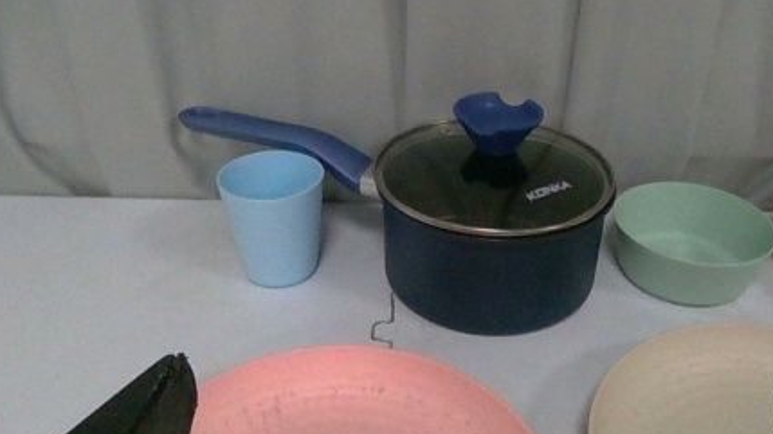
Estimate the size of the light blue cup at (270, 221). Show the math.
Real span ≈ 10.4 cm
Edges: (270, 150), (270, 287)
Span in pixels = 287 - 150 = 137 px
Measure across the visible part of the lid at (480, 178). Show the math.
Real span ≈ 16.7 cm
Edges: (375, 172), (614, 187)
Span in pixels = √((614 - 375)² + (187 - 172)²) = 239 px
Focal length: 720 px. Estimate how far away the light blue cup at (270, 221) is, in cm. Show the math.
Distance from the camera = focal length × real span / span in pixels = 720 × 10.4 / 137 = 54.7 cm
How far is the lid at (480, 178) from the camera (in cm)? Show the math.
Distance from the camera = focal length × real span / span in pixels = 720 × 16.7 / 239 = 50.3 cm
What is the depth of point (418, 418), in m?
0.420
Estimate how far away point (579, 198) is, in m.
0.480
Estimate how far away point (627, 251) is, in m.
0.547
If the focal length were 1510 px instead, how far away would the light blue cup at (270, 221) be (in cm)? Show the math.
Distance from the camera = focal length × real span / span in pixels = 1510 × 10.4 / 137 = 114.6 cm
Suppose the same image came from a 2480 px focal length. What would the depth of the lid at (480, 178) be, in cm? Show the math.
Distance from the camera = focal length × real span / span in pixels = 2480 × 16.7 / 239 = 173.3 cm
